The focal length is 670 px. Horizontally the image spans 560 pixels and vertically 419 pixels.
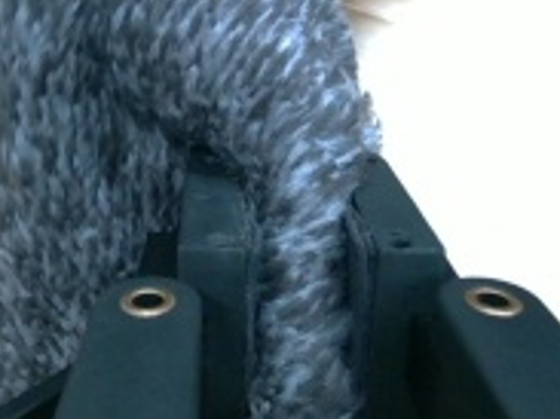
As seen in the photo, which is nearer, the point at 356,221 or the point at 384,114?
the point at 356,221

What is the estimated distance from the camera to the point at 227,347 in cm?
8.0

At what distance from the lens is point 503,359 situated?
6.6 cm

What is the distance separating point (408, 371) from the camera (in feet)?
0.274

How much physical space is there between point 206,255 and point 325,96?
2.7cm

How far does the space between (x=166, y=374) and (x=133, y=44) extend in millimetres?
43

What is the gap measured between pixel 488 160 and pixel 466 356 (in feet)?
0.694

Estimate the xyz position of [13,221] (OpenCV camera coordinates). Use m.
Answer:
(-0.039, 0.002, 0.094)

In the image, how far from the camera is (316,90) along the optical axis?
0.086 meters

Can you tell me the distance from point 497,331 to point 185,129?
0.046 m

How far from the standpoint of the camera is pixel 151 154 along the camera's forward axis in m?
0.093

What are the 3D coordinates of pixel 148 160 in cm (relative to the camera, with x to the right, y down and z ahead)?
(-1.9, -0.7, 9.3)

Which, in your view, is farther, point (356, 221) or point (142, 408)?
point (356, 221)

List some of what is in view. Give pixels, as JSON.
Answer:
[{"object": "grey knitted garment", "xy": [62, 93]}]

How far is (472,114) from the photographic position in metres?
0.276

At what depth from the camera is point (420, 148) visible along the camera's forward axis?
10.27 inches

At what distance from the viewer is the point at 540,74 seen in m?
0.296

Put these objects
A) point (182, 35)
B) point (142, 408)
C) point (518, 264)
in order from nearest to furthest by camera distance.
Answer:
point (142, 408) < point (182, 35) < point (518, 264)
